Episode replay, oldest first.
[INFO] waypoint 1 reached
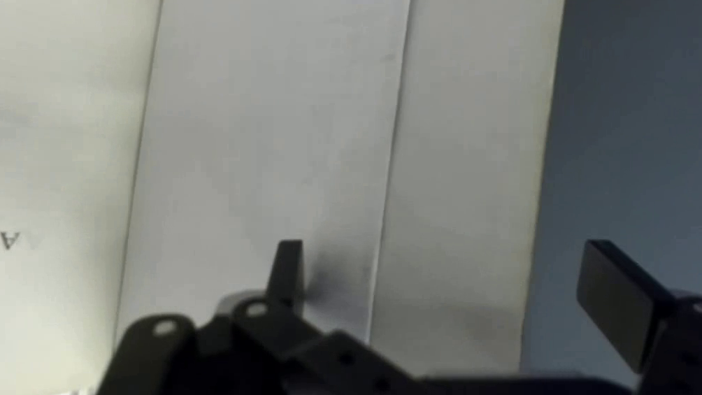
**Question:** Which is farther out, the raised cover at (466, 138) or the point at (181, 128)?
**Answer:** The point at (181, 128) is further.

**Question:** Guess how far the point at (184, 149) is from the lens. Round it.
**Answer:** 21 centimeters from the camera.

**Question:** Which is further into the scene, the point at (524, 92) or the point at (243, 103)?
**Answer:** The point at (243, 103), by depth.

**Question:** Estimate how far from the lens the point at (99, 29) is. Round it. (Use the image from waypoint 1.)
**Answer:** Looks like 21 centimeters.

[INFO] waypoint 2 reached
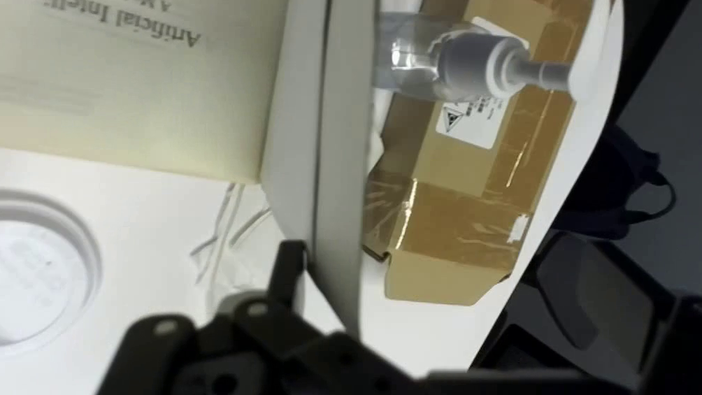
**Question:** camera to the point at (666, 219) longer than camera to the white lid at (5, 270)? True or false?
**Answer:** True

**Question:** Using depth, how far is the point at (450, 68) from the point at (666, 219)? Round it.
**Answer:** ~157 centimeters

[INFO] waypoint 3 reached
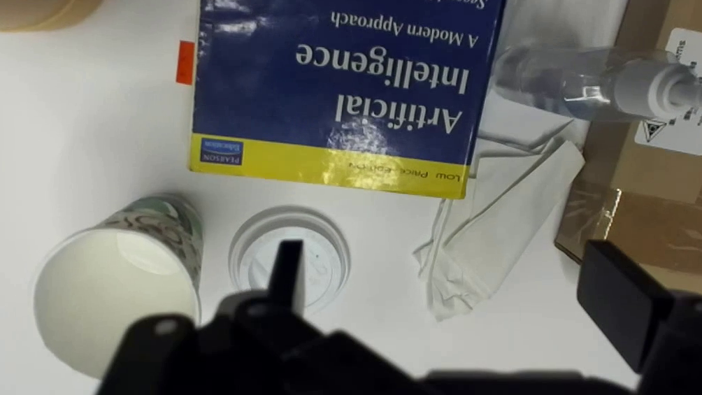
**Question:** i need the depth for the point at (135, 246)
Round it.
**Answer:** That's 35 centimeters.

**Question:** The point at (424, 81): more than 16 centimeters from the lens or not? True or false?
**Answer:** True

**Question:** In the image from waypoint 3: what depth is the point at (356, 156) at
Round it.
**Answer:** Roughly 33 centimeters from the viewpoint.

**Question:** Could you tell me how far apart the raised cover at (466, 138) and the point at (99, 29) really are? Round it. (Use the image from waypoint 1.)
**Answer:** About 16 centimeters, straight-line.

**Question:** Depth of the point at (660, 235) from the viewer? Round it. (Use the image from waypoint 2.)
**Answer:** The depth is 153 centimeters.

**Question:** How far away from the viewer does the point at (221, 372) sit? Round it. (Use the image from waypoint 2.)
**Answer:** I'd say 11 centimeters.

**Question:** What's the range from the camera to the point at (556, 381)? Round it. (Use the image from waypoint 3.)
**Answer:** Close to 10 centimeters.

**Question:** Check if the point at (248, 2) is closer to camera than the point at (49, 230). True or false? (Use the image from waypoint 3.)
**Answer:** True

